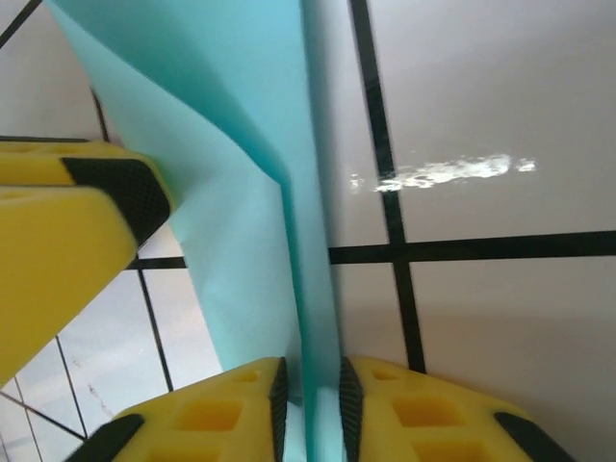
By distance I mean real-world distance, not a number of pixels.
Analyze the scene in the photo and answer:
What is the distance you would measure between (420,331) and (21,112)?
18.7 centimetres

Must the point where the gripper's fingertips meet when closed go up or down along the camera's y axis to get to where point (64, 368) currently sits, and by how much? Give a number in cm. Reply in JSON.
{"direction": "down", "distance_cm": 3.8}

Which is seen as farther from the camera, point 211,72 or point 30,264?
point 211,72

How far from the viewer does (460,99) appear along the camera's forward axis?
0.065 m

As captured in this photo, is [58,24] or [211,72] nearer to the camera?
[211,72]

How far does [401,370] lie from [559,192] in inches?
1.77

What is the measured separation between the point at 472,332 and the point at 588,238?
0.085 feet

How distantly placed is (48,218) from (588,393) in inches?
3.74

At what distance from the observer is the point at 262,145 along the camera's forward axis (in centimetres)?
8.5

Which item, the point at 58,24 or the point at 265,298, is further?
the point at 58,24

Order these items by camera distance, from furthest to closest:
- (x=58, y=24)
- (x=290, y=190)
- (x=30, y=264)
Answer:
(x=58, y=24) → (x=290, y=190) → (x=30, y=264)

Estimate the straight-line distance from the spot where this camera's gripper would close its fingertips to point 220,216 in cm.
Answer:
4.6

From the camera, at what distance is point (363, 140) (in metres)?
0.077

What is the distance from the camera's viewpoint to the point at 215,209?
0.318 feet

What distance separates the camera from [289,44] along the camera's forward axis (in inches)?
3.03

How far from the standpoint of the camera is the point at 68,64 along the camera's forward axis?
5.29 inches

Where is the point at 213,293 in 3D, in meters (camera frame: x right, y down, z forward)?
(-0.027, 0.016, 0.107)

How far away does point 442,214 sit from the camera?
0.071 metres

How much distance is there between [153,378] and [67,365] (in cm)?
8.7

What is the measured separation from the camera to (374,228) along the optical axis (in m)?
0.080

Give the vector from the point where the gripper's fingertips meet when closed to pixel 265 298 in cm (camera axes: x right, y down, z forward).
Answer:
(-1.3, -1.8, 0.3)

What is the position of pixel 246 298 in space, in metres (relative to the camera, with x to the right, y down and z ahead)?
(-0.016, 0.017, 0.100)

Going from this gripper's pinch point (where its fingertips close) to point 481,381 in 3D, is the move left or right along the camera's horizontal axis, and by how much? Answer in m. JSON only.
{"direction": "right", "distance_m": 0.032}

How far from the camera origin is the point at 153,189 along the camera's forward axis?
0.091 m

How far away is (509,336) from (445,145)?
0.037m

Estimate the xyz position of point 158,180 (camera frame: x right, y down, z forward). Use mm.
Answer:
(-36, -13, 91)

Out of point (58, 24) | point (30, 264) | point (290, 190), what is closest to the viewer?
point (30, 264)
